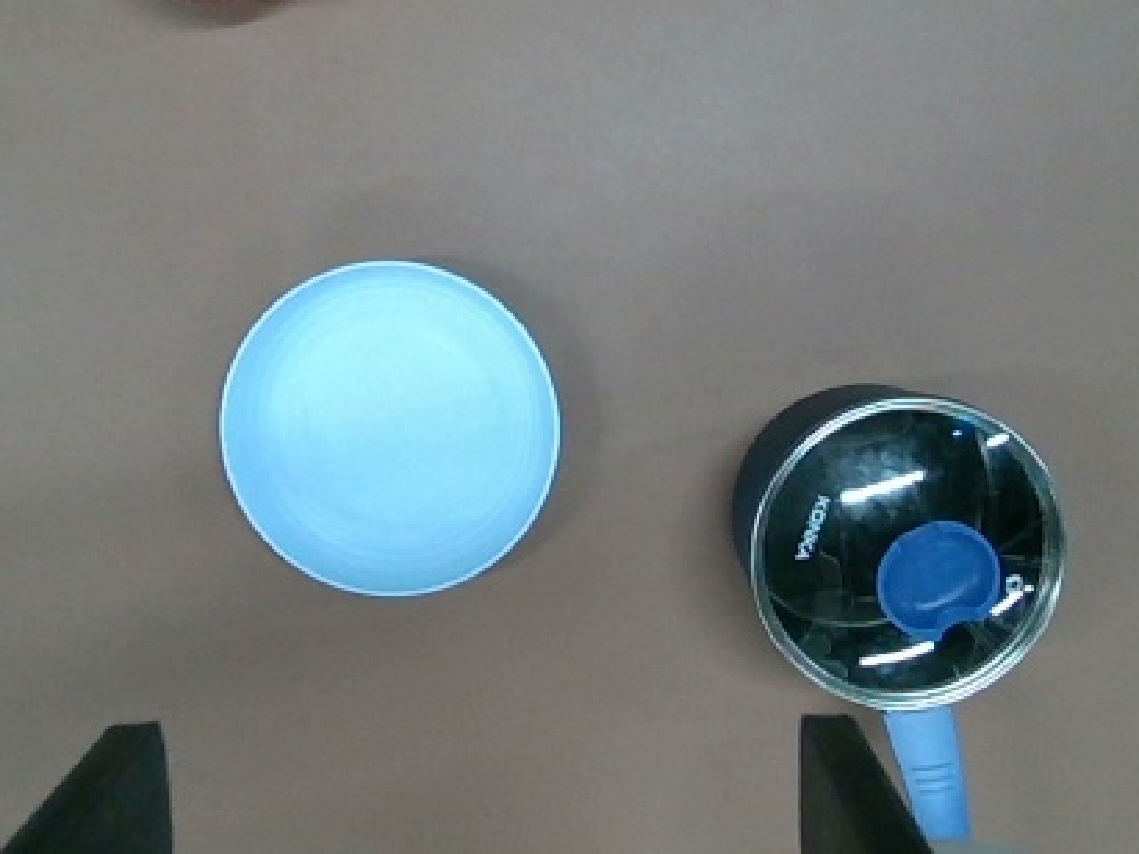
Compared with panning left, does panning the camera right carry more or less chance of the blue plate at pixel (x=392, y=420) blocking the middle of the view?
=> less
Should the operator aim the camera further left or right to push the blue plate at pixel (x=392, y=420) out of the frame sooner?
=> right
